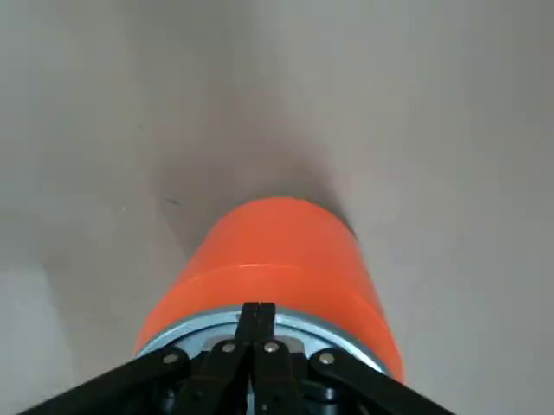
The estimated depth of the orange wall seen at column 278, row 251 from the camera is 195 millimeters.
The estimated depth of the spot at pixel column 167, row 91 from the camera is 317 millimeters.
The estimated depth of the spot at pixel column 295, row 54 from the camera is 301 millimeters.
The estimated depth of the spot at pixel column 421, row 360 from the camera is 386 millimeters.
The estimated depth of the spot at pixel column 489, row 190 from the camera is 327 millimeters.
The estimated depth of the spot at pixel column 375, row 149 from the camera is 322 millimeters.
